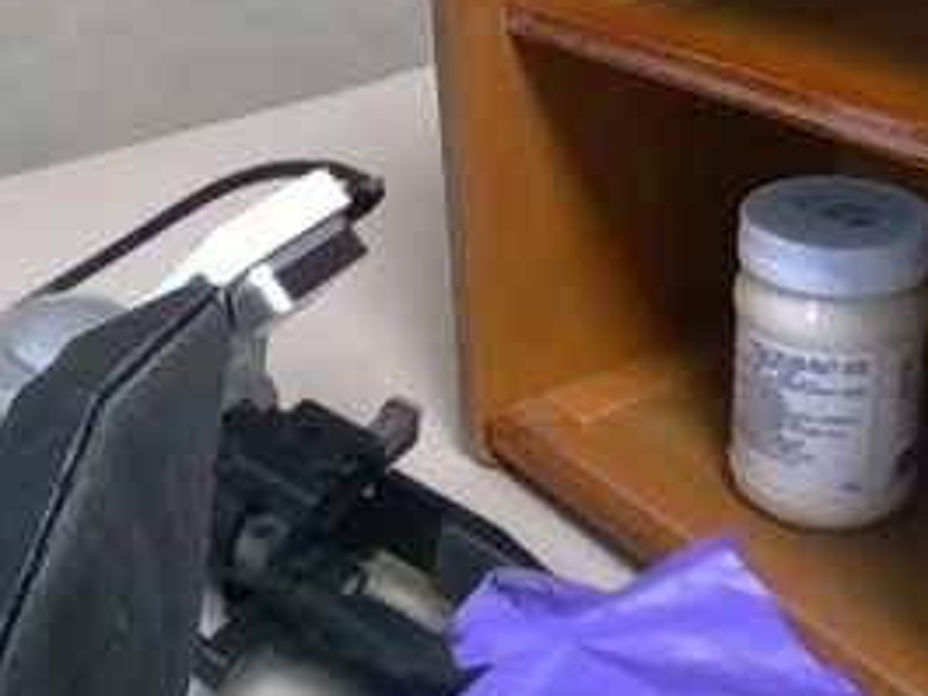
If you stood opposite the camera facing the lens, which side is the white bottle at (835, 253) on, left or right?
left
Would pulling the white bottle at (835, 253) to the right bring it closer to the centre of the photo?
no
